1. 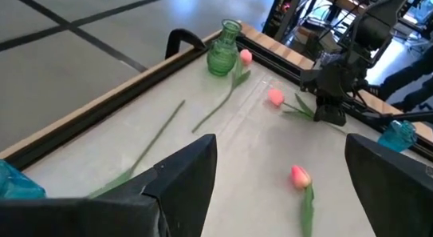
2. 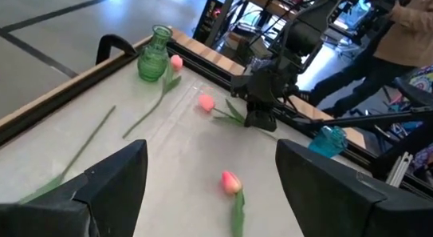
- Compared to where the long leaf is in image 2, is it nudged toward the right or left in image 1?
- Right
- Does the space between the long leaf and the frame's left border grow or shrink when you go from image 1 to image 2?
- Shrink
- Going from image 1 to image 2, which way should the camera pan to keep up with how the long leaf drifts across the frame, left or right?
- Left
